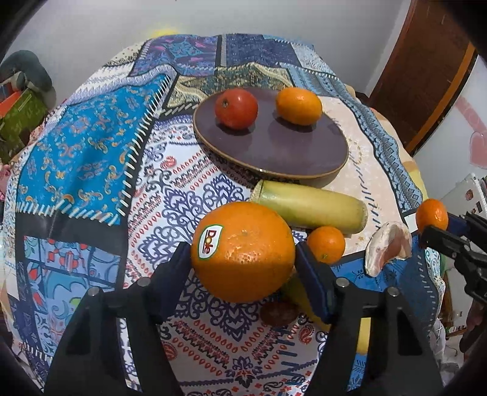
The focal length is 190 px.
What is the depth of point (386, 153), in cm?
25.2
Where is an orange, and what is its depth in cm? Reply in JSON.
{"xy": [242, 248], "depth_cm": 9.4}
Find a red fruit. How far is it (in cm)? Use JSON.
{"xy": [236, 107], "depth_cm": 18.2}
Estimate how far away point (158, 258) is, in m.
0.130
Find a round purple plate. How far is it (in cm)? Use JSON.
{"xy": [274, 146], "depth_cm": 20.7}
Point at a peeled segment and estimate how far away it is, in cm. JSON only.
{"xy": [391, 241], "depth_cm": 15.0}
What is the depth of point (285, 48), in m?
0.399
